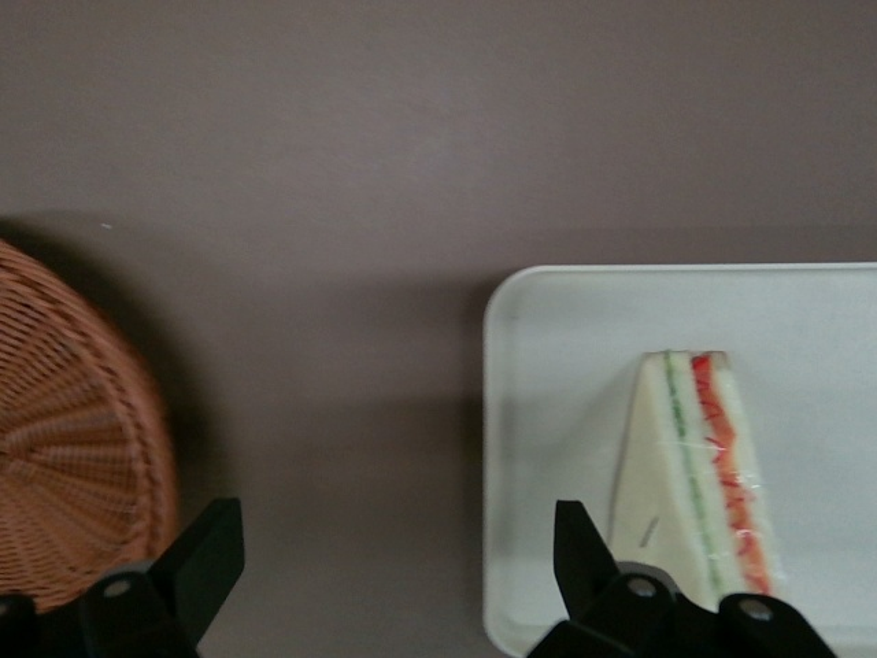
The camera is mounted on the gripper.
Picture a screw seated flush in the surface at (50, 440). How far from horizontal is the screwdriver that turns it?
roughly 89°

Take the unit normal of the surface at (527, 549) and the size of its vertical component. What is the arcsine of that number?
roughly 89°

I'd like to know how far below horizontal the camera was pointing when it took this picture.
roughly 78°

